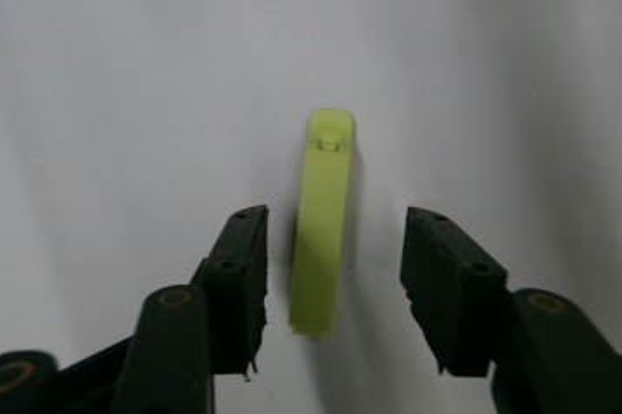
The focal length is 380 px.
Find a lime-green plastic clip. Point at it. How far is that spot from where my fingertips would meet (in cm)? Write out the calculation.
Where the fingertips would meet: pixel (327, 235), depth ≈ 11.2 cm
Lime-green plastic clip: pixel (327, 157), depth ≈ 10.8 cm
Forward = object depth - fingertip depth = 10.8 - 11.2 = -0.4 cm
Right of the fingertips ≈ 0.0 cm
Down from the fingertips ≈ -2.3 cm
Straight-line distance = sqrt(forward^2 + right^2 + down^2) = sqrt((-0.4)^2 + 0.0^2 + (-2.3)^2) = 2.3 cm
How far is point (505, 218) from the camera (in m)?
0.114
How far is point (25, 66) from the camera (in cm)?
12.3
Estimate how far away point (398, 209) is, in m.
0.116
